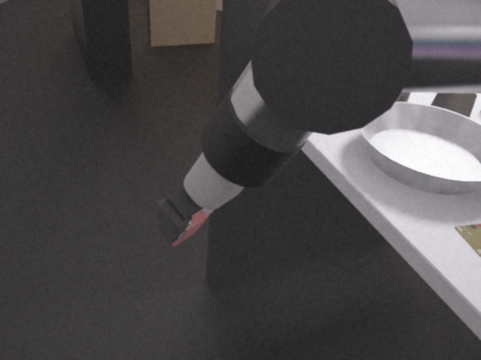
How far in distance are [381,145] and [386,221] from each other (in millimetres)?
196

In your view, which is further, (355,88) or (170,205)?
(170,205)

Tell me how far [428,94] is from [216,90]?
6.166ft

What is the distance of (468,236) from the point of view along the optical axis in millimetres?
585

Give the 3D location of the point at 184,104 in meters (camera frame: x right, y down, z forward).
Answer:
(-0.322, -0.435, 2.521)

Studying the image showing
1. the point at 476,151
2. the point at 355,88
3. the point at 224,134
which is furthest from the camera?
the point at 476,151

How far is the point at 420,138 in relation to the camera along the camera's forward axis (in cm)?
78.4

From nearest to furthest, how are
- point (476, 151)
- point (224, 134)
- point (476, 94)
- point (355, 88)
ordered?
point (355, 88), point (224, 134), point (476, 151), point (476, 94)

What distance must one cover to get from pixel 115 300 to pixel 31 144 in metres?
1.041

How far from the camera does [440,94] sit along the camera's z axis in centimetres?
93.8

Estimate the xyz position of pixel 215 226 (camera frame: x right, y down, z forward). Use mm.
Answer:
(-77, 144, 1345)

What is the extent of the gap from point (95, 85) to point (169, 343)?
181.3cm

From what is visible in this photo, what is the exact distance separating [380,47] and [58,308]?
1.389 meters

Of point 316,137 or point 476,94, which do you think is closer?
point 316,137

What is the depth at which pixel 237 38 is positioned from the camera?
100.4 centimetres

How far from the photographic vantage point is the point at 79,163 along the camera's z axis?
1981 mm

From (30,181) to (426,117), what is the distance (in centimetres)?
161.7

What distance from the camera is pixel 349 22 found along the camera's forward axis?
21.9 centimetres

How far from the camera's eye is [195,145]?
7.156ft

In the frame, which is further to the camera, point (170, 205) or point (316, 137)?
point (316, 137)

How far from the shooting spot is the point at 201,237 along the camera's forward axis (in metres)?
1.670

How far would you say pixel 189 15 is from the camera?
3164mm

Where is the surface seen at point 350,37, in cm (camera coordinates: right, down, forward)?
(5.6, -7.3, 22.3)
